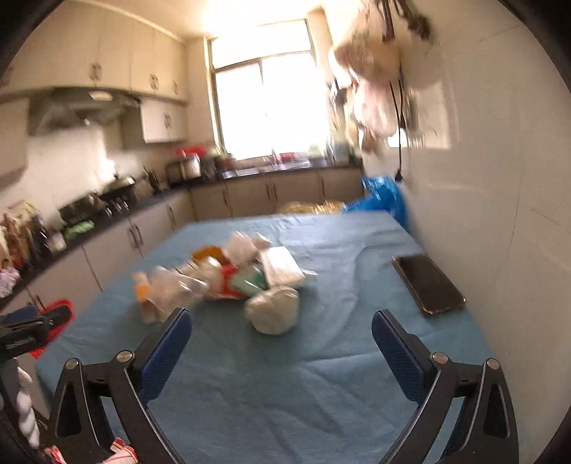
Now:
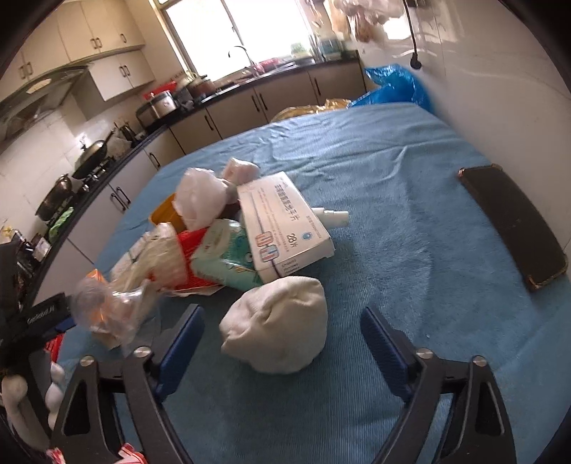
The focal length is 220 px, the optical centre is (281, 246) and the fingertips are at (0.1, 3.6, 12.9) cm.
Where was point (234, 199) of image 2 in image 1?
[255, 256]
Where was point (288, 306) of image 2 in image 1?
[284, 295]
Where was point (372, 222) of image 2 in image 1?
[329, 281]
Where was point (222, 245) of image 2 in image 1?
[249, 276]
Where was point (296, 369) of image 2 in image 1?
[279, 331]
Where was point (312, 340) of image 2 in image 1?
[290, 315]
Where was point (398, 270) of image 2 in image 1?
[339, 301]
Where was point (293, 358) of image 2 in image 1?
[281, 321]
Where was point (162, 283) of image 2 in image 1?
[206, 288]
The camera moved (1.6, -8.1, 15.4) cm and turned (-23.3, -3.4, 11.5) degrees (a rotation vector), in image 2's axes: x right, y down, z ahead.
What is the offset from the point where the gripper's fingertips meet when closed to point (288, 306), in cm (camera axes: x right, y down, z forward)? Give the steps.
Match in image 1: (284, 295)
Lens distortion: small
With the camera's turn undone = (284, 295) rotated by (23.3, 3.4, -11.5) degrees = (298, 202)
Parallax in y = 202 - 306 = -104 px
Pixels from centre = 202 - 246 = -44 px
Depth = (focal length * move down - pixels from centre * move ahead) / parallax = (220 * (-8.1) - (-44) * 15.4) / (-104) = (-1782 - (-677.6)) / (-104) = -1104.4 / (-104) = 10.6 cm
Right of the camera = (x - centre x) * depth / focal length = (288 - 281) * 10.6 / 220 = 0.3 cm
Down from the camera = (y - centre y) * depth / focal length = (306 - 246) * 10.6 / 220 = 2.9 cm
From the fingertips = (right, down, depth) - fingertips = (0.3, 2.9, 10.6) - (0.1, 3.6, 12.9) = (0.2, -0.7, -2.3) cm
Would closing now pinch that exact spot? maybe
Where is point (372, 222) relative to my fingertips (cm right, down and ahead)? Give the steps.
Match in image 1: (329, 281)
Lens distortion: too large to triangulate
Estimated depth ≈ 18.4 cm
Right of the camera ≈ 8.2 cm
Down from the camera ≈ -2.1 cm
From the fingertips = (right, down, depth) - fingertips = (8.2, -2.1, 18.4) - (0.1, 3.6, 12.9) = (8.1, -5.7, 5.5) cm
Would closing now pinch that exact spot? no
